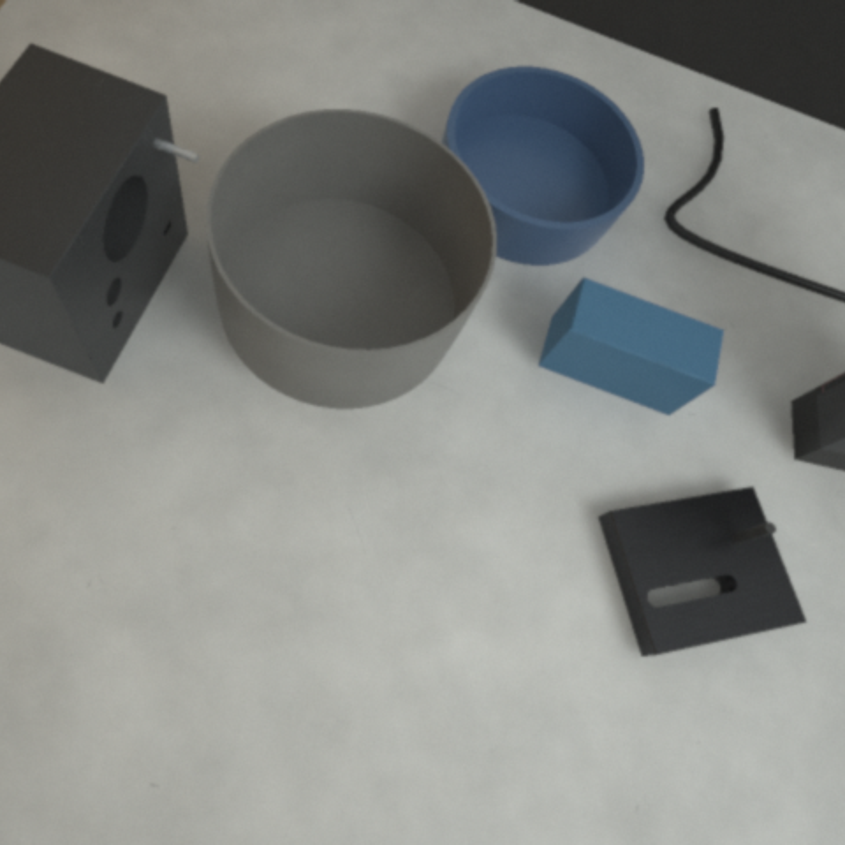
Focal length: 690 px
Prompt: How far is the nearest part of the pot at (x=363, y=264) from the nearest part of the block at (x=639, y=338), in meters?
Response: 0.052

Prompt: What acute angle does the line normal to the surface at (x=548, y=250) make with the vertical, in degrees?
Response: 87

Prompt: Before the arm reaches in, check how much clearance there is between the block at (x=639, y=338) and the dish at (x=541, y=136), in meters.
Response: 0.035

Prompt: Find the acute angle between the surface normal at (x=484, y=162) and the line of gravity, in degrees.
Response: 0

